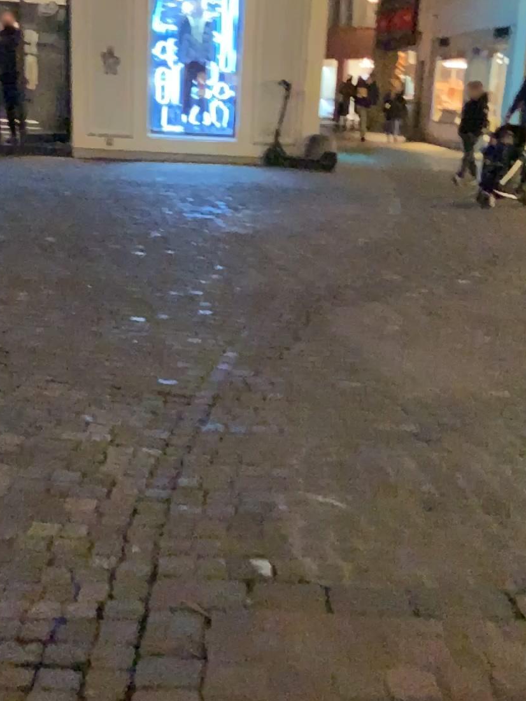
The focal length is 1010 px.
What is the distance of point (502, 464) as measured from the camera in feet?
11.5

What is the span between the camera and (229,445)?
3633 millimetres

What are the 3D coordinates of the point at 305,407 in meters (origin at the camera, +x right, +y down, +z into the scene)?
(0.17, 0.23, 4.08)

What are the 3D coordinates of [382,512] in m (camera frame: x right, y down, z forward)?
(0.37, 0.50, 3.10)

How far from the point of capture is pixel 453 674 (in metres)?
2.24

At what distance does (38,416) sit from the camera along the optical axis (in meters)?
3.79

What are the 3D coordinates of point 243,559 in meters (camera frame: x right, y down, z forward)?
(-0.05, 0.58, 2.77)

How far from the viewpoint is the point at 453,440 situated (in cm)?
373

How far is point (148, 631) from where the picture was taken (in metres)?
2.39

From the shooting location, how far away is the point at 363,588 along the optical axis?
2.63m

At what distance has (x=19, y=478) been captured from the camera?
127 inches

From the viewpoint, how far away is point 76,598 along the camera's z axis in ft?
8.29
